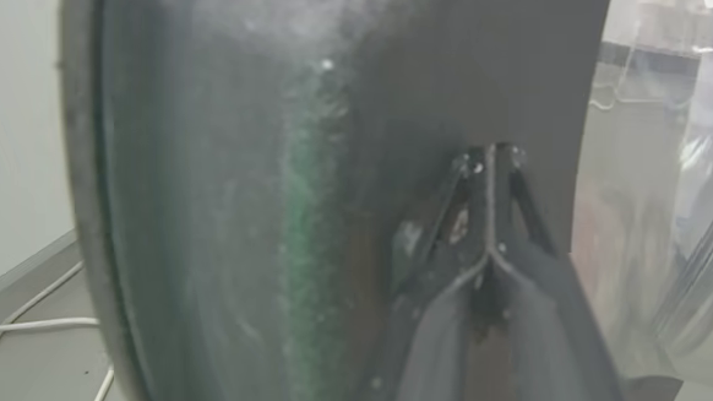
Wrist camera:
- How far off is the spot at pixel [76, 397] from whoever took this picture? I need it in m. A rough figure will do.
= 0.88
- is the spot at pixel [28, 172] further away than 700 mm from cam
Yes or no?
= Yes.
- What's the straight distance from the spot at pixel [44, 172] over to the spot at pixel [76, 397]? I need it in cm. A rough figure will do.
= 35
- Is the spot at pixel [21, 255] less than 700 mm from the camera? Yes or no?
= No.
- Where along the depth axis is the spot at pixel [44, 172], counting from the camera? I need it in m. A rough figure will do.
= 1.03
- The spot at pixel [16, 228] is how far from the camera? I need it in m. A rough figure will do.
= 1.05
